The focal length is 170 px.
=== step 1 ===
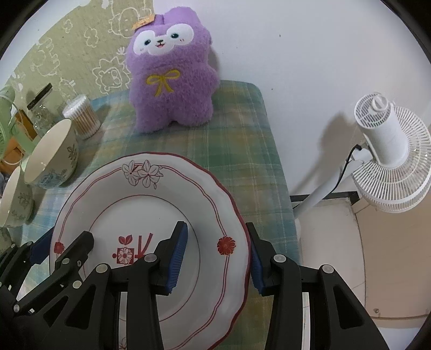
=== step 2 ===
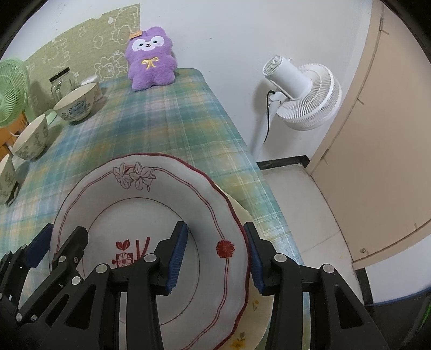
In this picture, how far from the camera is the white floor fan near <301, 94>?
Estimated at 43 centimeters.
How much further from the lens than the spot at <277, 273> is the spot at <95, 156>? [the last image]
15 centimeters behind.
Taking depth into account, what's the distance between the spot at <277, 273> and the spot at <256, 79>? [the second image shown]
It's about 69 centimeters.
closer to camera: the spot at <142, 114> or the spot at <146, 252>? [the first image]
Looks like the spot at <146, 252>.
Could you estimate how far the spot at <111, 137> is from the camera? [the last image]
It's about 24 centimeters away.
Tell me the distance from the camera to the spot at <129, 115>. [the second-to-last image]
Estimated at 26 centimeters.
